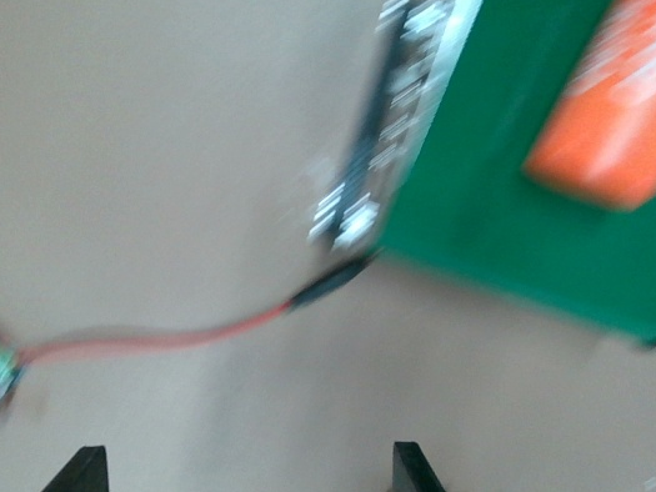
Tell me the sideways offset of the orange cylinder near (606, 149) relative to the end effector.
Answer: That's 14.2 centimeters right.
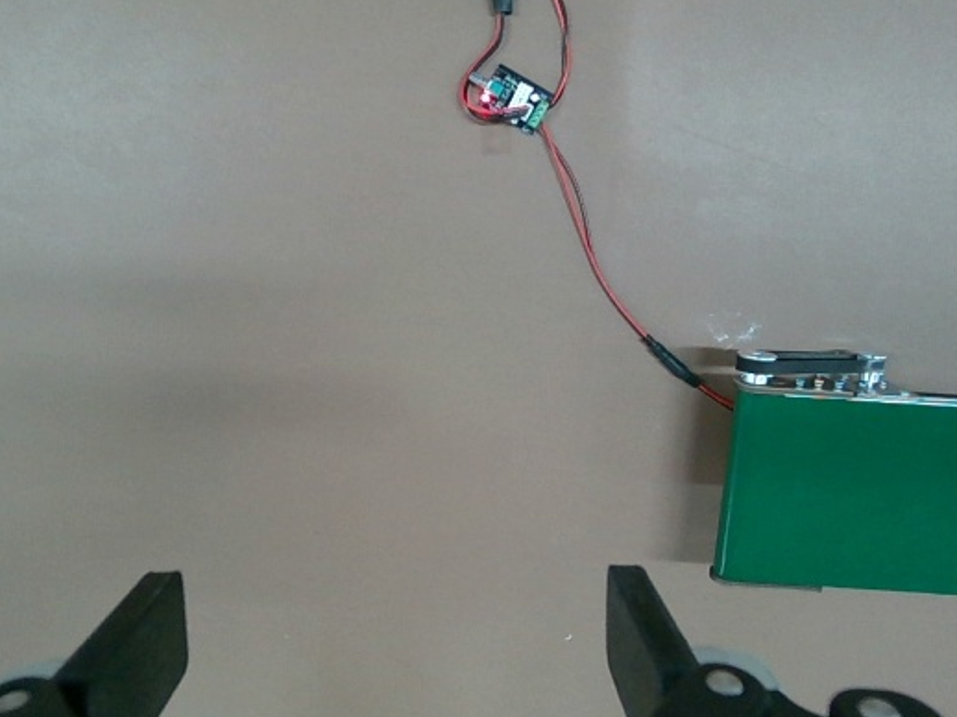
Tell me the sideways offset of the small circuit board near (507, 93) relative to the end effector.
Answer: That's 5.6 centimeters right.
